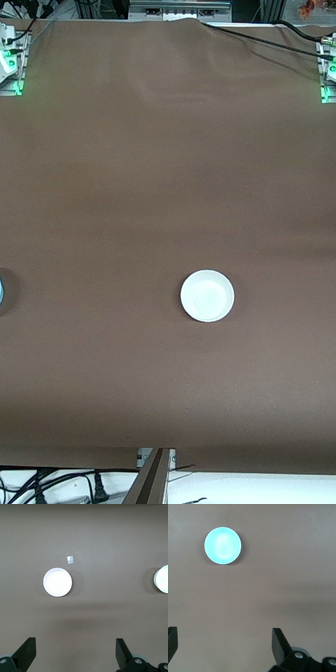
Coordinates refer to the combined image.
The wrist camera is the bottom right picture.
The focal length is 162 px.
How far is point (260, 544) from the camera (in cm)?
56.0
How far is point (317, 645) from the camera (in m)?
0.615
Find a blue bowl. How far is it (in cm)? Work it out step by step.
Pixel: (222, 546)
Edges: (209, 558), (236, 532)
Size in pixels = sqrt((236 - 209)^2 + (558 - 532)^2) = 37 px
Real size: about 12.3 cm
Distance = focal length * real size / size in pixels = 162 * 12.3 / 37 = 53.9 cm
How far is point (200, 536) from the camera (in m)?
0.562
